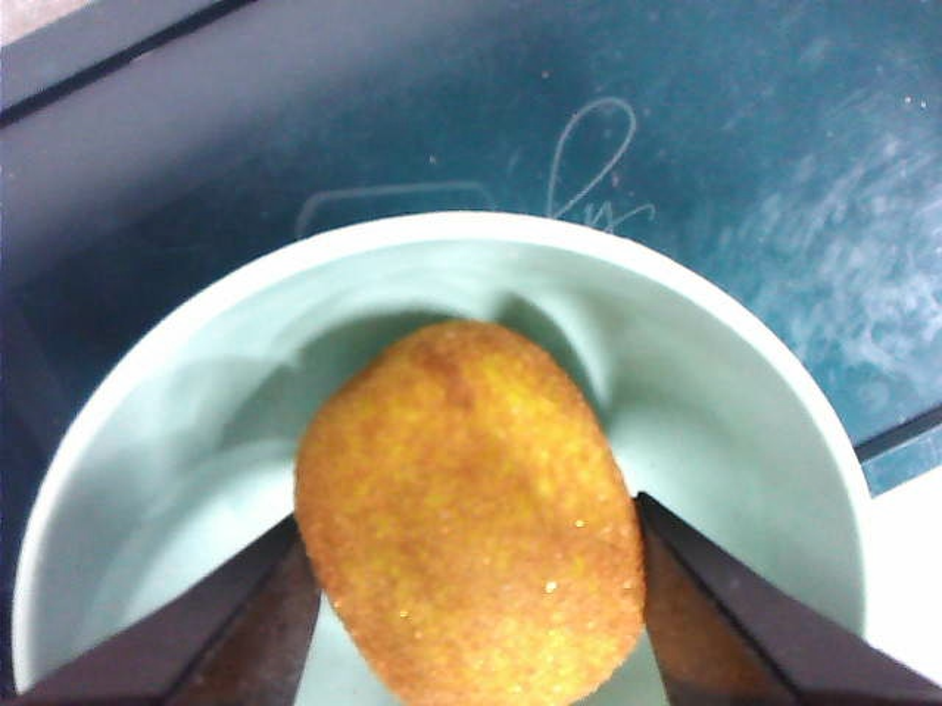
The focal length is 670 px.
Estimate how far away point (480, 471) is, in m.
0.098
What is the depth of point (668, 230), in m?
0.144
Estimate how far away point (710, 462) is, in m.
0.113
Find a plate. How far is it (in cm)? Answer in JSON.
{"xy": [707, 427], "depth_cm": 11.0}
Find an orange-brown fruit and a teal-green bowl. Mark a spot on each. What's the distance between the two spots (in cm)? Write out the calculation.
Orange-brown fruit: pixel (471, 515), depth ≈ 9.7 cm
Teal-green bowl: pixel (736, 383), depth ≈ 9.8 cm
Gap in the image plane ≈ 4.3 cm
Depth gap = 9.8 - 9.7 = 0.1 cm
Distance = √(gap in the image plane² + depth gap²) = √(4.3² + 0.1²) = 4.3 cm
